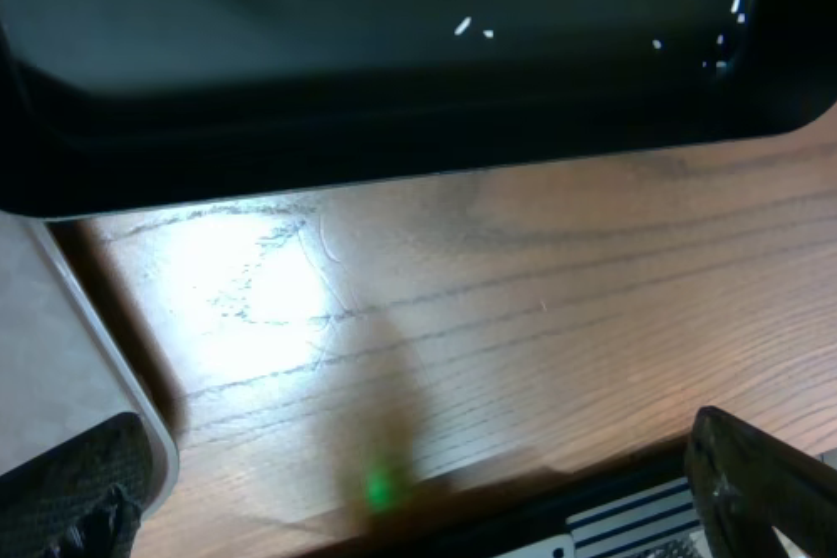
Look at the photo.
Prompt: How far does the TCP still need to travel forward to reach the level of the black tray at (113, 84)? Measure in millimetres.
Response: around 104 mm

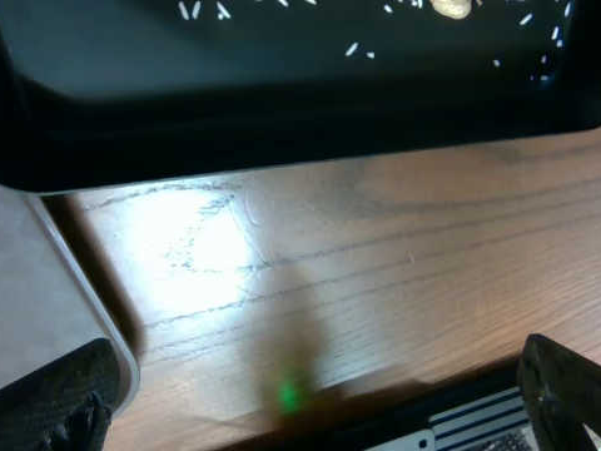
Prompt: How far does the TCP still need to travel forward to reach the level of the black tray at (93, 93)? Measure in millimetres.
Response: around 104 mm

